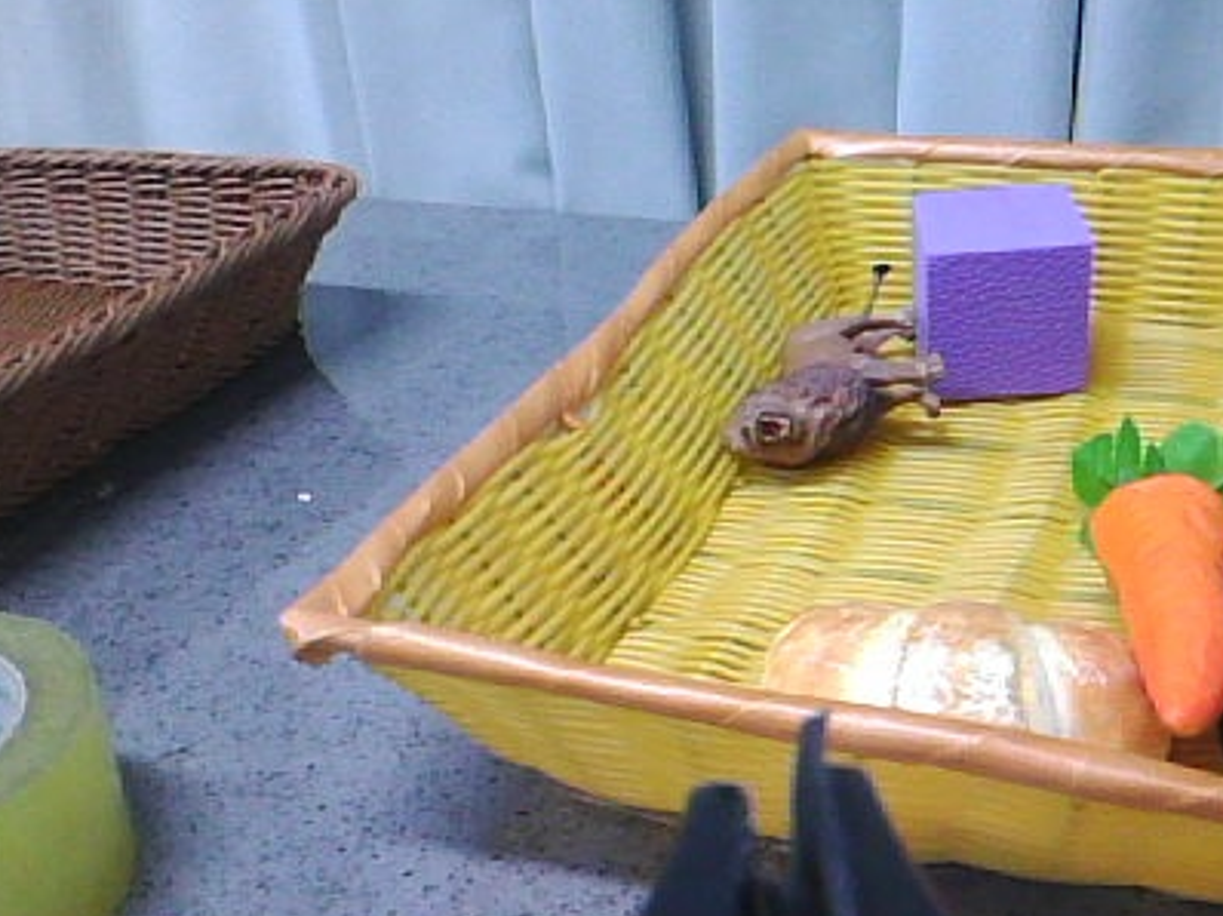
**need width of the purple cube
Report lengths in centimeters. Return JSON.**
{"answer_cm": 6}

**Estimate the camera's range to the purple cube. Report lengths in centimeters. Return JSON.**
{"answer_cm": 54}

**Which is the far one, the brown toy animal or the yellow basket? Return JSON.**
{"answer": "brown toy animal"}

